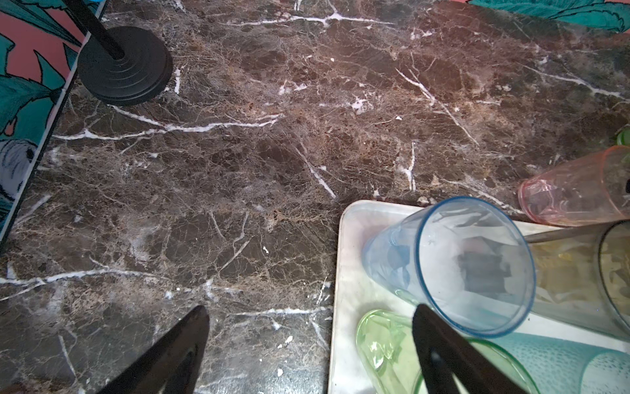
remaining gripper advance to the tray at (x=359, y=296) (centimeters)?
approximately 11.9 cm
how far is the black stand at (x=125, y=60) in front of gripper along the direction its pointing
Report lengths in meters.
approximately 0.270 m
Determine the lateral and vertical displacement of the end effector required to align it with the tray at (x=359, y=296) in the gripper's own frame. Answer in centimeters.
right: 6.0 cm, down: 13.5 cm
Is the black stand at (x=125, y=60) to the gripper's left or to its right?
left
